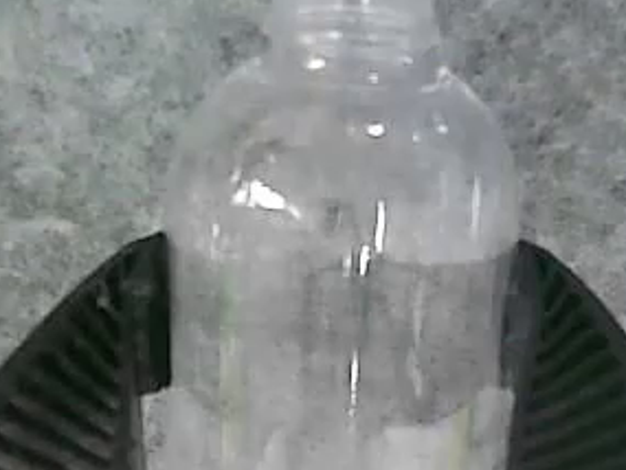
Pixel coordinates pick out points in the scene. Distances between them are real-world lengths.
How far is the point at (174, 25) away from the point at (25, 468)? 3.1 in.
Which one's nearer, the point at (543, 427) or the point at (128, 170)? The point at (543, 427).
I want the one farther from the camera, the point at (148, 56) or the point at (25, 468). The point at (148, 56).
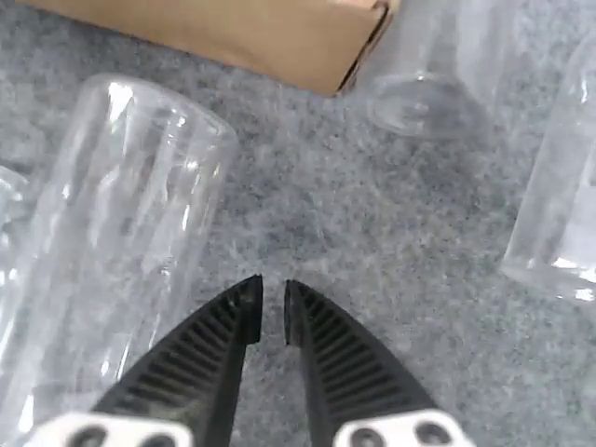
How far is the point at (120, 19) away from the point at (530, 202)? 6.3 in.
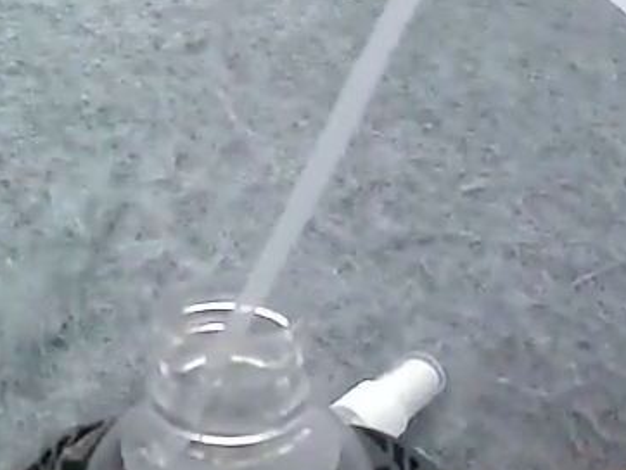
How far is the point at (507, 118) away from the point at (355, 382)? 7.7 in.
